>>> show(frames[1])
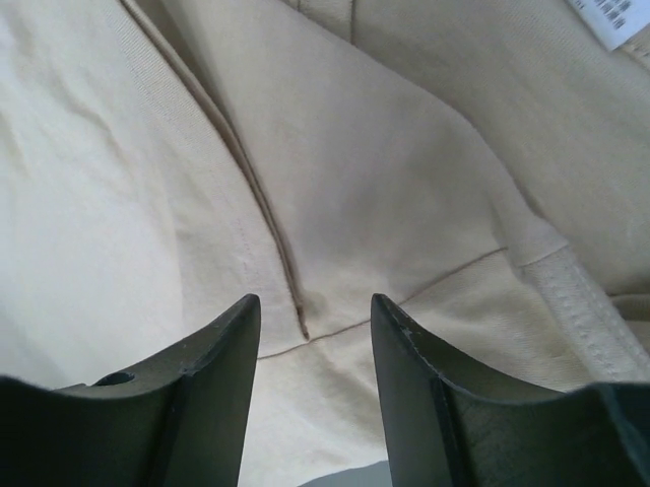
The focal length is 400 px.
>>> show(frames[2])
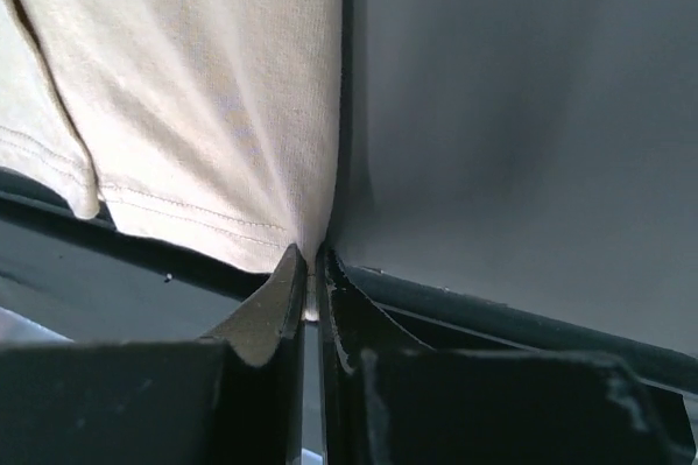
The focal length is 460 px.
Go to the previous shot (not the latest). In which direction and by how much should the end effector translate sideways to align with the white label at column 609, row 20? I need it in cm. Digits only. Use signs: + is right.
6.9
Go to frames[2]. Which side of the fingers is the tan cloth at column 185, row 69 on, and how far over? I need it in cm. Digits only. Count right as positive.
-3.5
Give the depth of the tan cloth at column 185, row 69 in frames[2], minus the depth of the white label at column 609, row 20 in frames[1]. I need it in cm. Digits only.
3.6
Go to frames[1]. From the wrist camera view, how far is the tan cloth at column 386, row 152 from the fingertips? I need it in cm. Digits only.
5.9
